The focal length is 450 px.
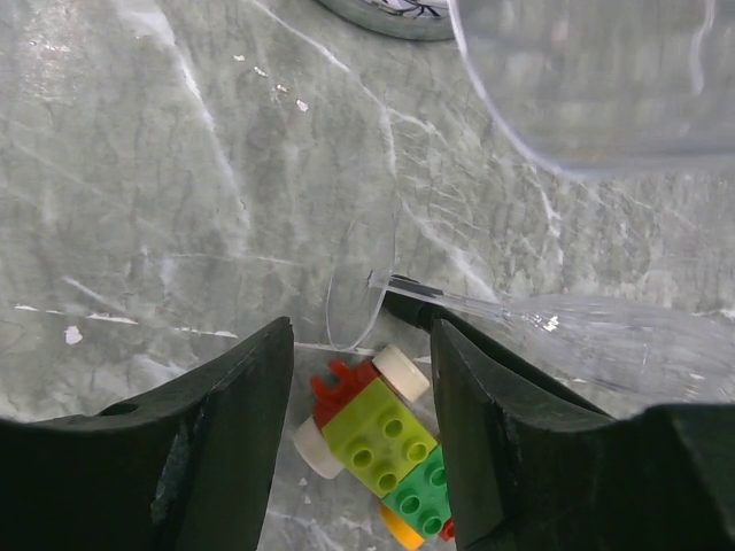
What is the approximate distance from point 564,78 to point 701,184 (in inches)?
4.63

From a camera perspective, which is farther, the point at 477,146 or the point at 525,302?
the point at 525,302

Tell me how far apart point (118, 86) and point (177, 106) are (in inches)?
0.80

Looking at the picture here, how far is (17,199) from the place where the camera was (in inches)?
6.29

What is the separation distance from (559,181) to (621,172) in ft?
0.137

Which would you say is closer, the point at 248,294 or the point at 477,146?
the point at 248,294

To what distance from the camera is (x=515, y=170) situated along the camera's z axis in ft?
0.733

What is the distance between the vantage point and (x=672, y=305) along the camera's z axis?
27.8 cm

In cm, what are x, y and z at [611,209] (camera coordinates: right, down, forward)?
(13.0, -3.5, 24.8)

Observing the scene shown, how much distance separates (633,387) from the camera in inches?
11.04

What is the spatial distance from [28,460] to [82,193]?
15.2 centimetres

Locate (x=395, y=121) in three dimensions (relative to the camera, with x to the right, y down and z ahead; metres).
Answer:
(0.009, -0.067, 0.199)

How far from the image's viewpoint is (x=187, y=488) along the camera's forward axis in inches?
2.74

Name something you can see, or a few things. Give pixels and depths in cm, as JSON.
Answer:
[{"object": "colourful toy brick car", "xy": [385, 431], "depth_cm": 17.1}]

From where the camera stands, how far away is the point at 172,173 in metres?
0.174

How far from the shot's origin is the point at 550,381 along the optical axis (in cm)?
15.5

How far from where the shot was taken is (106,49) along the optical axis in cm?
16.0

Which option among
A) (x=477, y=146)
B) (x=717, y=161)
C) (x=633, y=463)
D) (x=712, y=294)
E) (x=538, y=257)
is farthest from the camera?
(x=712, y=294)
